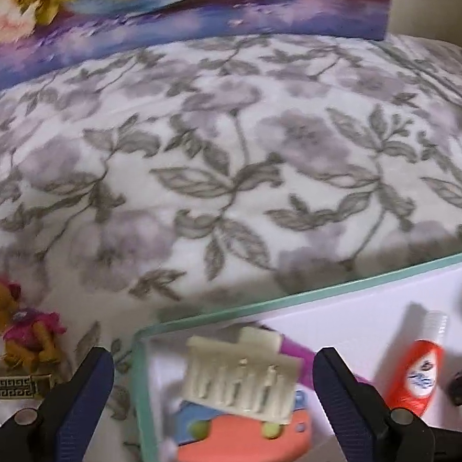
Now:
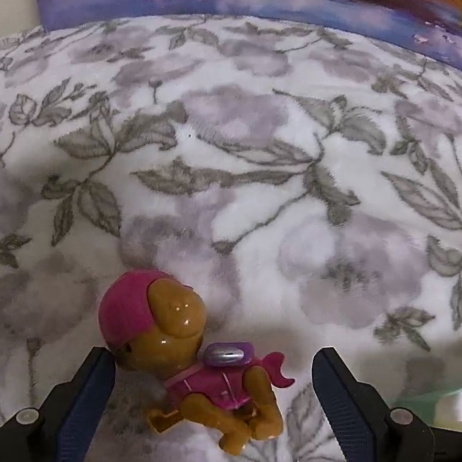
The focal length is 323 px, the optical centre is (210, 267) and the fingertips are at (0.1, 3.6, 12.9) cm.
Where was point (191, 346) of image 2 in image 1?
[6, 313]
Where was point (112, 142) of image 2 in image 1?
out of view
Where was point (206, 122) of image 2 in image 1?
[33, 175]
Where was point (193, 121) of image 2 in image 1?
[26, 176]
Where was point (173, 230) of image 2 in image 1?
[15, 252]
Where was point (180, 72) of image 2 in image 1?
[28, 135]
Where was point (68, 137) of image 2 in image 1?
out of view
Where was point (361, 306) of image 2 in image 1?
[120, 275]
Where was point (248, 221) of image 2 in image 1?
[51, 236]
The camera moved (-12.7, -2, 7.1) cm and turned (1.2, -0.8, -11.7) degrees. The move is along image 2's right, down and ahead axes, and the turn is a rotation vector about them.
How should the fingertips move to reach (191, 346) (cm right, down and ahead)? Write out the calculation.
Match in image 1: (6, 313)
Lens distortion: too large to triangulate
Depth ≈ 10.7 cm
Right of the camera = (x - centre x) * depth / focal length = (191 - 210) * 10.7 / 323 = -0.6 cm
Down from the camera = (y - centre y) * depth / focal length = (346 - 267) * 10.7 / 323 = 2.6 cm
From the fingertips = (right, down, depth) - fingertips = (-0.6, 2.6, 10.7) - (0.1, 3.6, 12.9) = (-0.7, -1.0, -2.2) cm
Would closing now pinch that exact spot? maybe
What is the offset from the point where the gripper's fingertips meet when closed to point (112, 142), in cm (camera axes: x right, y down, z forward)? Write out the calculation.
Match in image 1: out of view, so can't triangulate
Depth ≈ 16.9 cm
Right of the camera ≈ -5.6 cm
Down from the camera ≈ -7.2 cm
From the fingertips = (right, down, depth) - fingertips = (-5.6, -7.2, 16.9) - (0.1, 3.6, 12.9) = (-5.7, -10.8, 4.0) cm
Would closing now pinch that exact spot? no
